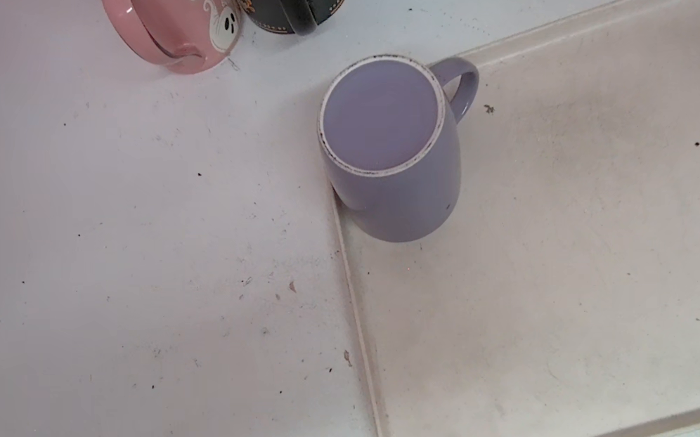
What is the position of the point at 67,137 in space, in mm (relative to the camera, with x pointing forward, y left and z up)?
(447, 247, 65)

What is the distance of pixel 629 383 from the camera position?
264mm

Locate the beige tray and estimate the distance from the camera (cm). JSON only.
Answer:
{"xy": [698, 237], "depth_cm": 28.1}

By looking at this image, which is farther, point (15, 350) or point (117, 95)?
point (117, 95)

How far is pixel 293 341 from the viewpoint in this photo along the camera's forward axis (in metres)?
0.330

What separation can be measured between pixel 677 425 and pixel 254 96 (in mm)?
373

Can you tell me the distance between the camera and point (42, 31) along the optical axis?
501 millimetres

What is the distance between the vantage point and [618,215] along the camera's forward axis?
299 millimetres

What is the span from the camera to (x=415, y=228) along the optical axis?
31.3 centimetres

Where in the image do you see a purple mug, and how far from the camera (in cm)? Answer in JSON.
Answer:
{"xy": [392, 149], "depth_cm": 26.1}

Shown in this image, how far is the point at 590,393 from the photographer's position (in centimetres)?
26.8

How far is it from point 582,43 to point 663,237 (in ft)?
0.489

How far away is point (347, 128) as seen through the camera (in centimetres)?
27.2

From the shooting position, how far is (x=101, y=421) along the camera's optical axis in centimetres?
34.6

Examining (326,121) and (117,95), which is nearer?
(326,121)

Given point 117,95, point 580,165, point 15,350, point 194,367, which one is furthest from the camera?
point 117,95

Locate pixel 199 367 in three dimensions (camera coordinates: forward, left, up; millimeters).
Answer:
(341, 105, -101)

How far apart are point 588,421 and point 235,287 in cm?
25.2

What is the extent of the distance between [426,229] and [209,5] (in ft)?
0.773
